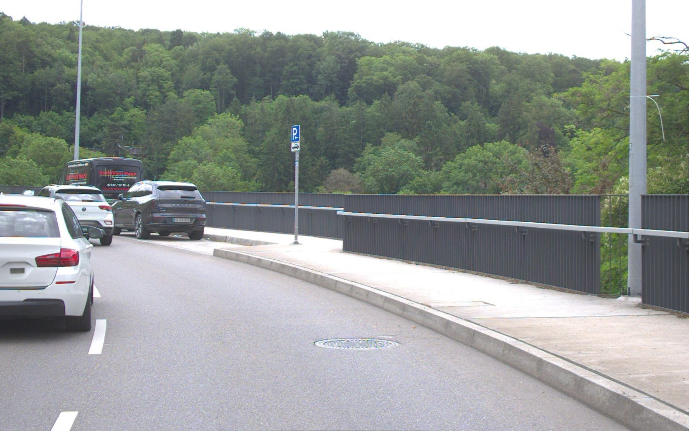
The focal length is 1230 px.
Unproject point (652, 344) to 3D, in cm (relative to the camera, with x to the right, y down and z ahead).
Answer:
(275, 118, 1091)

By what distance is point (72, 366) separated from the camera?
425 inches

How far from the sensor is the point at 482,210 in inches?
818

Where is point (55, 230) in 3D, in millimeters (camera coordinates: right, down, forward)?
(-2756, 187, 11824)

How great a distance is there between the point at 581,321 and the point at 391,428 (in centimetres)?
527

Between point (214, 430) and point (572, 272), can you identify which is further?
point (572, 272)

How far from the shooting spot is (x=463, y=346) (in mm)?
12357

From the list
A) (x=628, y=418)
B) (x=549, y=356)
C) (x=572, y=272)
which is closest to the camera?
(x=628, y=418)

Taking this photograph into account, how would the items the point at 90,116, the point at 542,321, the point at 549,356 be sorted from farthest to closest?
the point at 90,116
the point at 542,321
the point at 549,356

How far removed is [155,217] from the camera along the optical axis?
119 feet

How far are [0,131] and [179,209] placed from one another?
27.1 m

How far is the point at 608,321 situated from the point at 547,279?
4.91 m

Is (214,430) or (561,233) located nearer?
(214,430)

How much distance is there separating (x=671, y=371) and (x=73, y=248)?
5.77 metres

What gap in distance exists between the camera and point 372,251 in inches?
1059

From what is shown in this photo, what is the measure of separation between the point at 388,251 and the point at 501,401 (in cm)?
1683

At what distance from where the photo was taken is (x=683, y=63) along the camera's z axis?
26044mm

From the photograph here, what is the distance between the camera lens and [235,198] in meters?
44.0

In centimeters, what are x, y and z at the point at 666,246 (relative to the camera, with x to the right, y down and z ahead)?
(371, 40, 1407)

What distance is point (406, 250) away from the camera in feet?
80.4

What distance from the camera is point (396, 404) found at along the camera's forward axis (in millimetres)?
8941

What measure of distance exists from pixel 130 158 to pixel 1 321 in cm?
3112

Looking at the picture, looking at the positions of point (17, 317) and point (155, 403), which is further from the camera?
point (17, 317)
